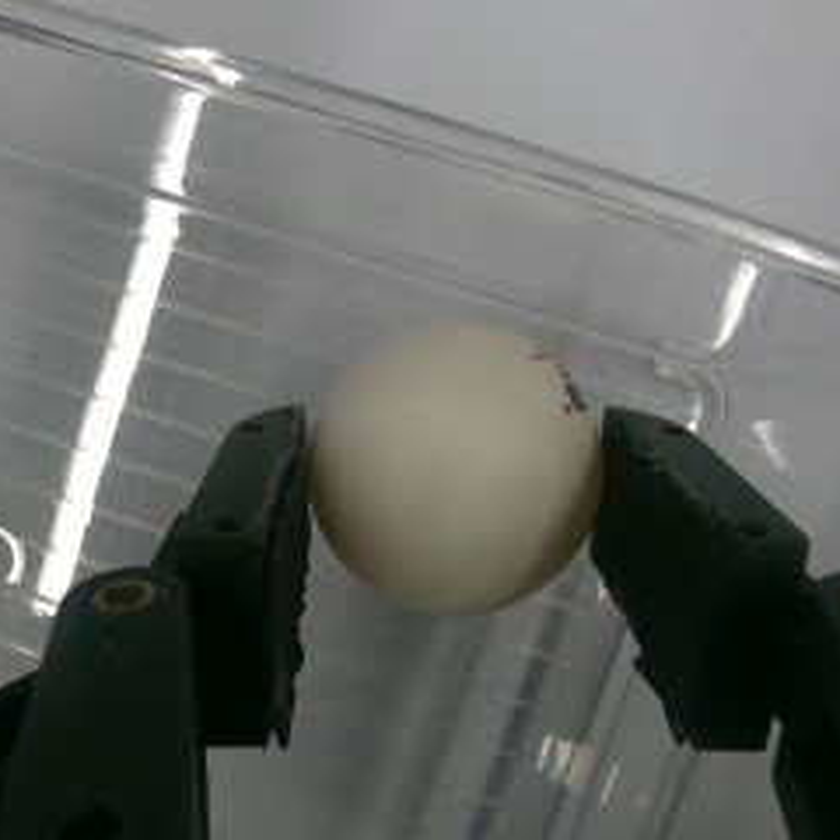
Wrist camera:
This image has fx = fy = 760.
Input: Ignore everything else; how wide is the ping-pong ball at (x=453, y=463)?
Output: 3.3 cm
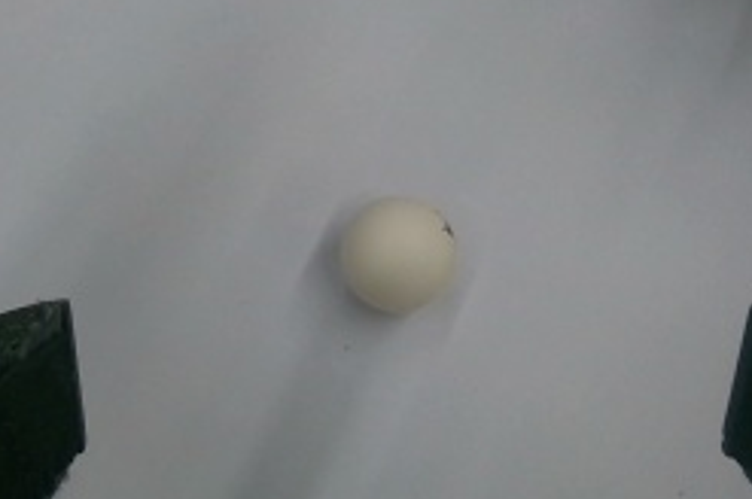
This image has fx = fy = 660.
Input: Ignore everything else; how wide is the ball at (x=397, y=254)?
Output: 4.3 cm
